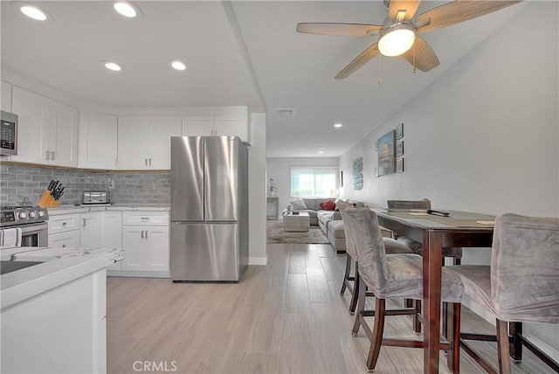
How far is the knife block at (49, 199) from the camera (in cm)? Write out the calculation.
Opposite edges: (38, 202), (59, 202)
True size ≈ 25.5 cm
Size in the image = 59 − 38 = 21 px
Focal length ≈ 250 px
Depth = focal length × true size ÷ size in the image = 250 × 25.5 ÷ 21 = 303.6 cm
